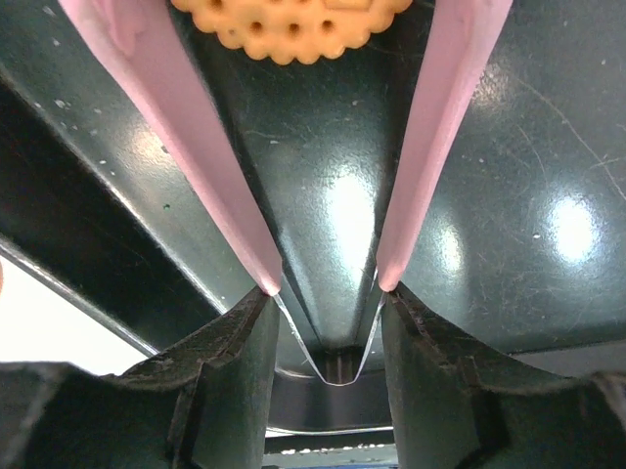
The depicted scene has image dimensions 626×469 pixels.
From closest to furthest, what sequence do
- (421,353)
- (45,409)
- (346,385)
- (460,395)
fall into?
(45,409) → (460,395) → (421,353) → (346,385)

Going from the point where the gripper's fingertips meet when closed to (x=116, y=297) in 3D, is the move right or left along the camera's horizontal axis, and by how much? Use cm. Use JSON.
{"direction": "left", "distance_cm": 6.3}

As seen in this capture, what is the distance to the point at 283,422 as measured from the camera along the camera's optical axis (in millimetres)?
214

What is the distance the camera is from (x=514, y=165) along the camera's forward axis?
107 millimetres

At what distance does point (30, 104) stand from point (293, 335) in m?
0.12

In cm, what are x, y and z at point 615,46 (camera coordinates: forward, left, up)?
(8.2, -6.2, 3.9)

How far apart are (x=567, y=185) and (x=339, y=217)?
6.4 cm

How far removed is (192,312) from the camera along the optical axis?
0.15 meters

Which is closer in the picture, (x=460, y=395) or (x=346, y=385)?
(x=460, y=395)

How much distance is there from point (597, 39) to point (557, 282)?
0.314 feet

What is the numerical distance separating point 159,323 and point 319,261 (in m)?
0.06

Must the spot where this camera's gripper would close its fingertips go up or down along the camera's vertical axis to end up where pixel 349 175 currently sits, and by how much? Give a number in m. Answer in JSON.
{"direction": "up", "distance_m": 0.032}

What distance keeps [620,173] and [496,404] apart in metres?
0.10

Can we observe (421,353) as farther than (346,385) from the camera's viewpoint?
No

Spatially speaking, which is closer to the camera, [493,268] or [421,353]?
[421,353]

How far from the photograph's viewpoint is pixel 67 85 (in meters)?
0.09

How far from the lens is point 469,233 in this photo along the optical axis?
0.13 metres

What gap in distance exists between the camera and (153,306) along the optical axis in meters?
0.14

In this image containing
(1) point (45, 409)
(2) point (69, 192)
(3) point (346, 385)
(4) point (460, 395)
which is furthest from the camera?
(3) point (346, 385)

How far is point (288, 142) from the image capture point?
10.2 centimetres

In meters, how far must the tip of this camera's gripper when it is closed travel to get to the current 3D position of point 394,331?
0.04

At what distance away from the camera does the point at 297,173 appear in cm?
11.0

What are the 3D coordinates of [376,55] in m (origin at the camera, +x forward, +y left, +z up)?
(0.085, -0.013, 0.036)

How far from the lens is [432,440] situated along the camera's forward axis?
70mm

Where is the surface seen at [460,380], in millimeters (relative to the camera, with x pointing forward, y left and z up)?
(62, -22, -22)

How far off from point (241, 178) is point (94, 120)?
0.04 meters

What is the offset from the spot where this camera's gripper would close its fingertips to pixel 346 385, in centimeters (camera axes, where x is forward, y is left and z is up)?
(6.7, -1.1, -6.1)
